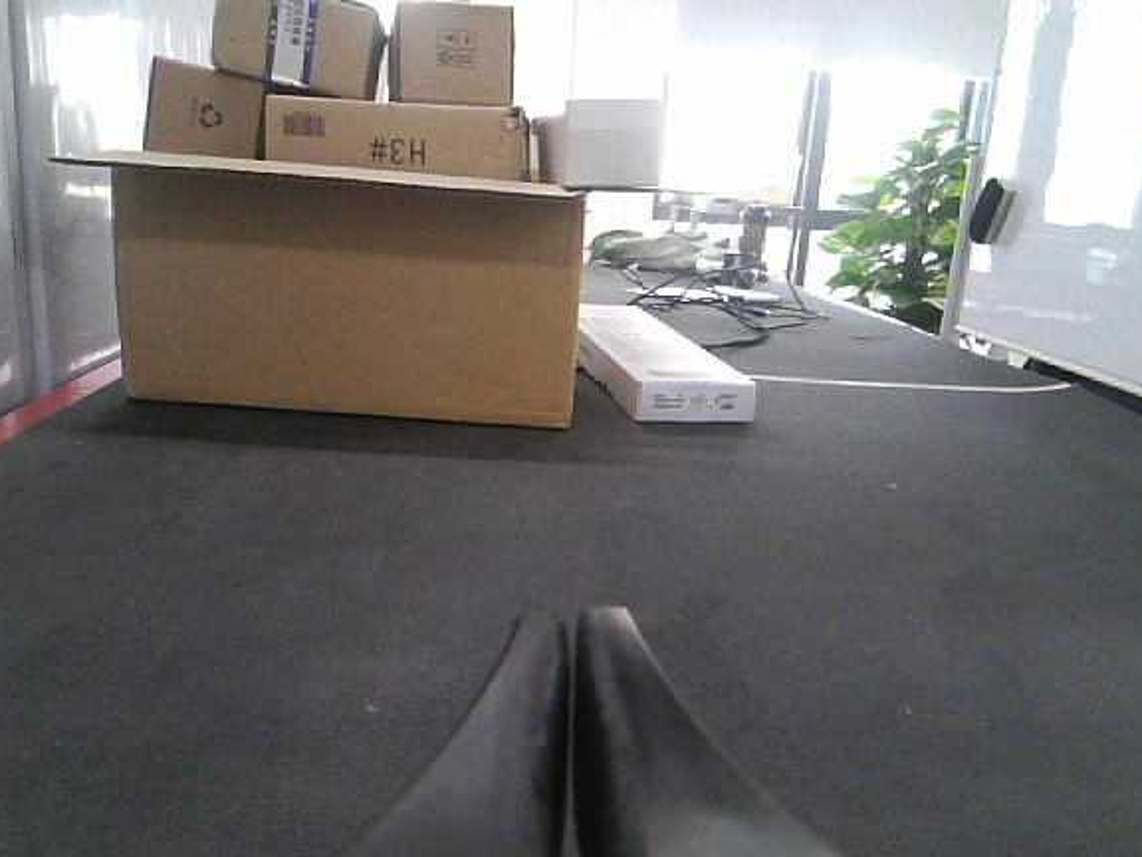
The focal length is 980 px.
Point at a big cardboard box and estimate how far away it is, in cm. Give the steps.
Location: (347, 288)
Edge pixels: (116, 273), (578, 306)
Size in pixels = √((578 − 116)² + (306 − 273)²) = 463 px
Physical size ≈ 44.1 cm
Distance = focal length × physical size ÷ size in pixels = 980 × 44.1 ÷ 463 = 93.3 cm
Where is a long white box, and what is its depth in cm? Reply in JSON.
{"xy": [665, 367], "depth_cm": 112.3}
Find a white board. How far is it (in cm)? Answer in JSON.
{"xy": [1121, 199], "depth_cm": 139.4}
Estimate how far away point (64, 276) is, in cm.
108.8
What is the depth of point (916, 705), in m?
0.519
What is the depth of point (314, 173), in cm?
85.4
